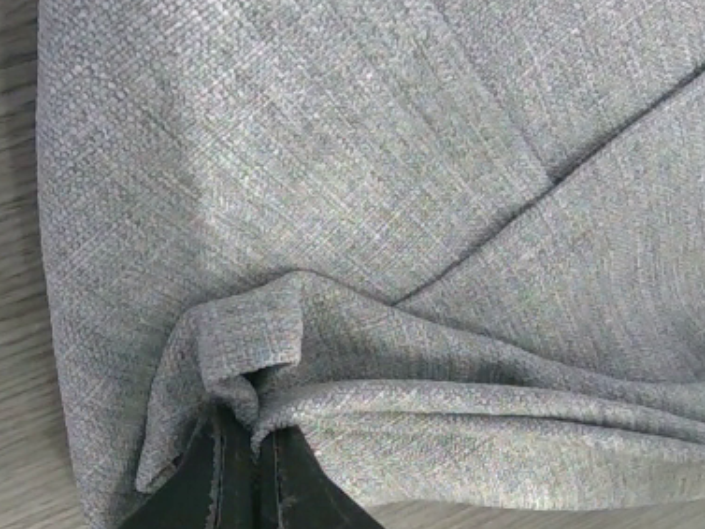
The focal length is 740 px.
Ranking the point at (262, 488) and the point at (279, 156) by distance from the camera, which comes out farther?
the point at (279, 156)
Tell me if the point at (567, 427) is nearer to the camera than 10 centimetres.
no
whats closer to the camera the point at (623, 167) or the point at (434, 116)
the point at (434, 116)
Tell me how far it is between the point at (262, 488) and the point at (509, 225). Answer in centimetres. A rough figure will do. Write numbers in words.
nine centimetres
what is distance of the point at (509, 225) to the camera
Answer in centimetres. A rough figure will do. Write numbers in words.
sixteen centimetres
Measure how far the point at (567, 427) and the point at (623, 167) are from each other. Answer in centimetres. A rough figure will do. Write numbers in words.
six centimetres
How far off is the point at (369, 257) from whoever took this picture (centimetres)? A rough figure will do. Write numbers in words.
fifteen centimetres
